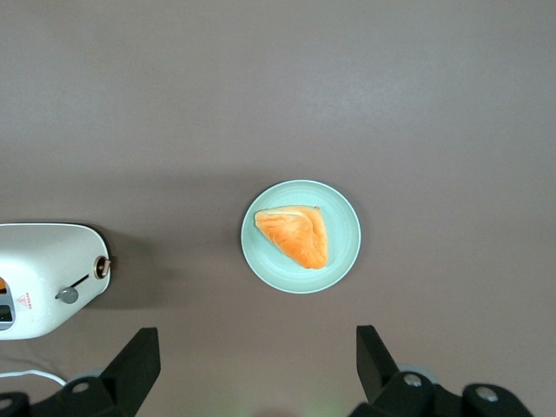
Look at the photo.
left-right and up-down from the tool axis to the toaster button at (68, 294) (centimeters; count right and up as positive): [-28.8, -10.4]
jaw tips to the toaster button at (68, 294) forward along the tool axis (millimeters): 292
